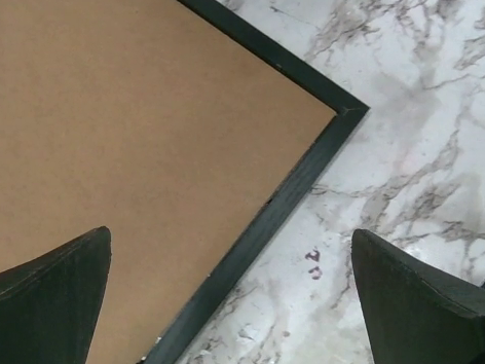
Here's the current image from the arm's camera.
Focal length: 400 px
- the brown backing board near (84,105) left/right of gripper: left
- distance from camera to the brown backing board near (84,105): 11.4 inches
